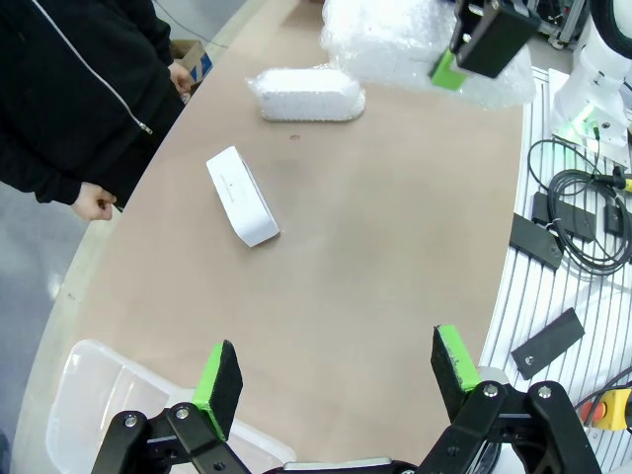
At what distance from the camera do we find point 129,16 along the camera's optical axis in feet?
1.81

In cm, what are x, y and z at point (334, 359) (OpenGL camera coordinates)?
(2.4, -14.9, -43.7)

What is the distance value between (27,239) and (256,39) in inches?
75.34

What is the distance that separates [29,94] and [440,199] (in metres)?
0.70

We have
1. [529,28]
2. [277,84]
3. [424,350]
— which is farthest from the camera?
[277,84]

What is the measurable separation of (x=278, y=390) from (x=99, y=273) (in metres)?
0.36

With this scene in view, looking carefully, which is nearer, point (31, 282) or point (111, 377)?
point (111, 377)

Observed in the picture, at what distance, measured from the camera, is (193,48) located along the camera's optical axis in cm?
170.2

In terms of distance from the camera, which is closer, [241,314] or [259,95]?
[241,314]

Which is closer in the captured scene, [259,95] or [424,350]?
[424,350]

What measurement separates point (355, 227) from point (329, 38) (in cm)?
29.3

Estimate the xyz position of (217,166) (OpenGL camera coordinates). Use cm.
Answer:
(-13.5, 10.4, -47.4)

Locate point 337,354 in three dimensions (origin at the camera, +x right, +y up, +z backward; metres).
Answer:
(0.028, -0.142, -0.439)

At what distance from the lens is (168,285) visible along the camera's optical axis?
0.50 meters

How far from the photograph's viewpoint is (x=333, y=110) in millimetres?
528

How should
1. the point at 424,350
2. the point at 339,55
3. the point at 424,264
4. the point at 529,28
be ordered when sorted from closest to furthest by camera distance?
the point at 529,28 → the point at 339,55 → the point at 424,350 → the point at 424,264

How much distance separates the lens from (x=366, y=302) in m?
0.46

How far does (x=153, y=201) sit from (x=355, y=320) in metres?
0.38

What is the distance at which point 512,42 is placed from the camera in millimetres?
156

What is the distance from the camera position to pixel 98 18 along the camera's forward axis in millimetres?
461

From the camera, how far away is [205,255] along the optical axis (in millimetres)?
509

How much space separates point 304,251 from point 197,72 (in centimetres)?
181.5

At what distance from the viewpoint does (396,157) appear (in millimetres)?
522
